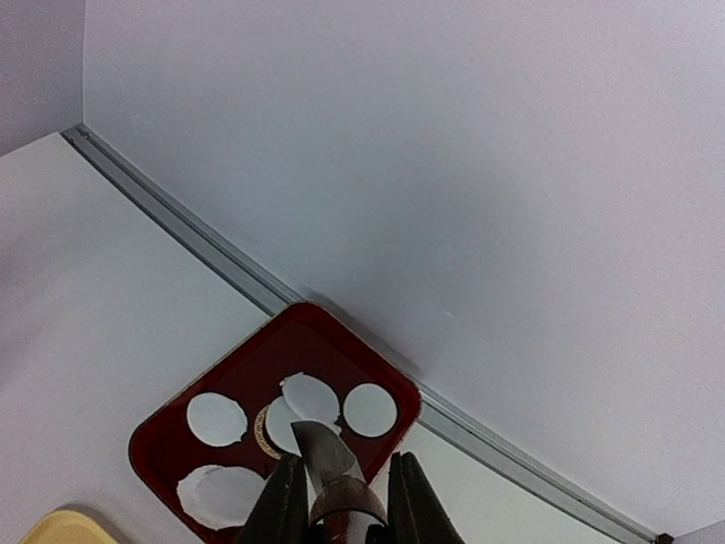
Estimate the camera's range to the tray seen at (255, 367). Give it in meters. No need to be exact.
Roughly 0.34m.

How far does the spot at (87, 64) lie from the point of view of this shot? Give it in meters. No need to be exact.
Maybe 0.43m.

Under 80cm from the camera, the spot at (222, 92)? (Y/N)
Y

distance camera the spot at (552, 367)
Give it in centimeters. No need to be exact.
It's roughly 33cm from the lens.

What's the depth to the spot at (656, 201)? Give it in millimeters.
Around 209mm.

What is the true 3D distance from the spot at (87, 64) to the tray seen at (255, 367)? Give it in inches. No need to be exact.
Somewhere around 20in.

